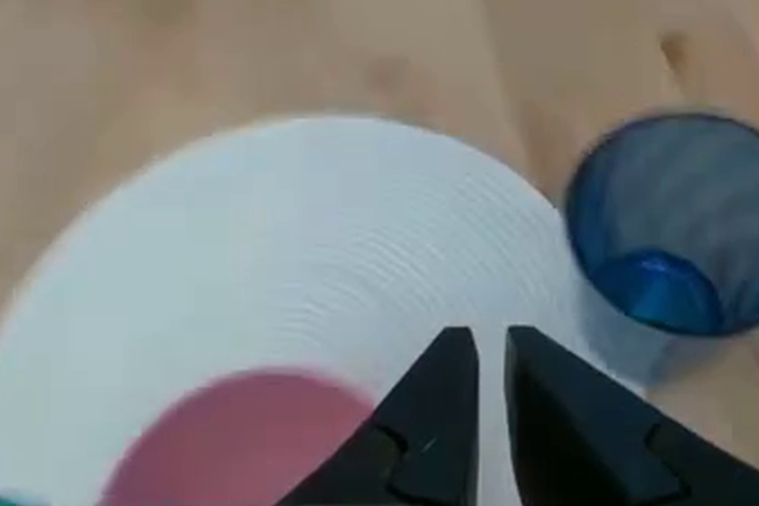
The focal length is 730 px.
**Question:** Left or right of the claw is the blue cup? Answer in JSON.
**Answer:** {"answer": "right"}

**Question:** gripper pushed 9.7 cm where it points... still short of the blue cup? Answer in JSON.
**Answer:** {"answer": true}

